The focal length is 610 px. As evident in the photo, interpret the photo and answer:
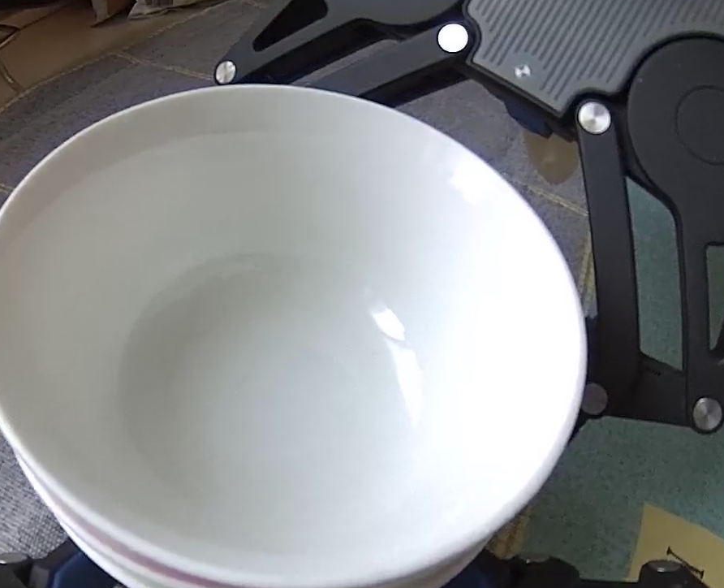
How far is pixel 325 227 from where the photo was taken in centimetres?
14.6

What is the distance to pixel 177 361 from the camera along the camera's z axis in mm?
131

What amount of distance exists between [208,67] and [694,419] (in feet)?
1.123

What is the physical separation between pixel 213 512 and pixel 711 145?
0.133m

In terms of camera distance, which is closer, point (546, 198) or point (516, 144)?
point (546, 198)

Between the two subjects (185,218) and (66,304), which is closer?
(66,304)

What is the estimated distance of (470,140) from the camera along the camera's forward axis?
0.336 meters

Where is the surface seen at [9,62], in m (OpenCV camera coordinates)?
(-0.241, -0.176, 0.358)

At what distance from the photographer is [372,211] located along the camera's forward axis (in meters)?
0.142

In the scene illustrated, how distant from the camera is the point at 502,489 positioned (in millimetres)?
89

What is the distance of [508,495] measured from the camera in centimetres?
8.4

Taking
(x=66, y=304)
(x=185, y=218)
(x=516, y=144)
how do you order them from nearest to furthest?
(x=66, y=304) → (x=185, y=218) → (x=516, y=144)

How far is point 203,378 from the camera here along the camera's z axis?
13.1 cm

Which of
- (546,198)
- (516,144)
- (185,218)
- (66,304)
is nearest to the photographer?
(66,304)

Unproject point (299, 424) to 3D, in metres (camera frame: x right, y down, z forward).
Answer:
(-0.014, 0.029, 0.131)

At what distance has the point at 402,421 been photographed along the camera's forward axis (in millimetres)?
134

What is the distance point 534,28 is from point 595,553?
5.93 inches

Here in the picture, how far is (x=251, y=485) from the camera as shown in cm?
12.0

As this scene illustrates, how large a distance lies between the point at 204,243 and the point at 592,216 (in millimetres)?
89

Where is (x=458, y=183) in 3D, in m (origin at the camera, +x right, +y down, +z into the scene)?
(0.022, -0.024, 0.131)

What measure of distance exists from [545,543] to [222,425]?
0.108 metres

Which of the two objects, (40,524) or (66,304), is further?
(40,524)

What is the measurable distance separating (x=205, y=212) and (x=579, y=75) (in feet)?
0.304
